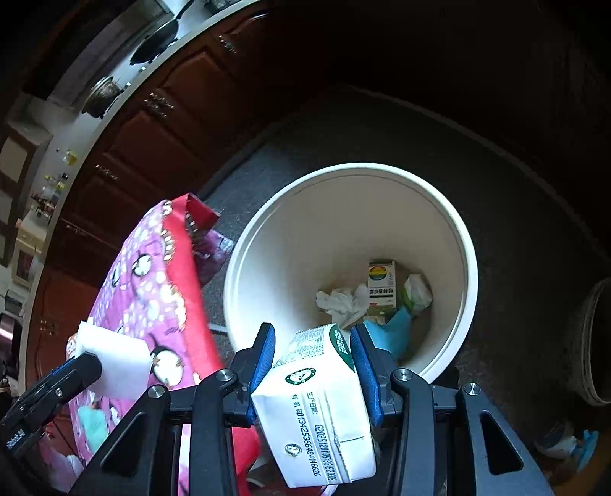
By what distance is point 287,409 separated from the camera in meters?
0.073

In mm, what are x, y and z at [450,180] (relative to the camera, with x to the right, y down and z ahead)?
(479, -305, 642)

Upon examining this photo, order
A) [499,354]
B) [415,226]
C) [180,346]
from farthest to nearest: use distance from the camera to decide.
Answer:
[499,354], [415,226], [180,346]

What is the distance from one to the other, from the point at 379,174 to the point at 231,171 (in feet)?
3.896

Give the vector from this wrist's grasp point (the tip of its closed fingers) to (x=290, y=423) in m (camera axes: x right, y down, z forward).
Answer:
(-0.007, 0.018, -0.058)

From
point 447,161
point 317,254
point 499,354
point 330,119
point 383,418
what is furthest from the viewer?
point 330,119

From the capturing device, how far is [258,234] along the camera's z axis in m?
0.298

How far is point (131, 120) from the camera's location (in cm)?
68.7

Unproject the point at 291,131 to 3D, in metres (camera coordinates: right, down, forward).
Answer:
(-0.084, -0.758, 1.108)

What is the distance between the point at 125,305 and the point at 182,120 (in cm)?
104.2

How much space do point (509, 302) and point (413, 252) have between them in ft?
1.333

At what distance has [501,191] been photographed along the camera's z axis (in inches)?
21.25

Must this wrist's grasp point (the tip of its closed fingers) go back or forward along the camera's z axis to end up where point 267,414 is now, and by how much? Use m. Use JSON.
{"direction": "back", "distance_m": 0.057}

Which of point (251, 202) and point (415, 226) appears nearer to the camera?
point (415, 226)

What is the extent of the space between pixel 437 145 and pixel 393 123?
242 mm

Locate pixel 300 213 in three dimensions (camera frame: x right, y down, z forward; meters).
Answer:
(-0.009, -0.078, 0.314)

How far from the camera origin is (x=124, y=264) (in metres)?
0.292

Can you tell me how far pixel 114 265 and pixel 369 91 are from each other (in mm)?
1268

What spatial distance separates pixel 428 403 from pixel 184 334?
201 millimetres

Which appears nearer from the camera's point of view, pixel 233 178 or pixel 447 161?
pixel 447 161

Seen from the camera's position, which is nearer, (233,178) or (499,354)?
(499,354)

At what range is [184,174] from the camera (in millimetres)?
1059

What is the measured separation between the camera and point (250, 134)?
43.49 inches

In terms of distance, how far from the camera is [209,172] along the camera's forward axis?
1.141 metres

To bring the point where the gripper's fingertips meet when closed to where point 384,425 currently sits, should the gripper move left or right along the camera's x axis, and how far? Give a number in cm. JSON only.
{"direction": "right", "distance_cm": 2.6}

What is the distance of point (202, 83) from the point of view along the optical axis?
0.754m

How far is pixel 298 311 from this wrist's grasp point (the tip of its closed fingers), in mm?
279
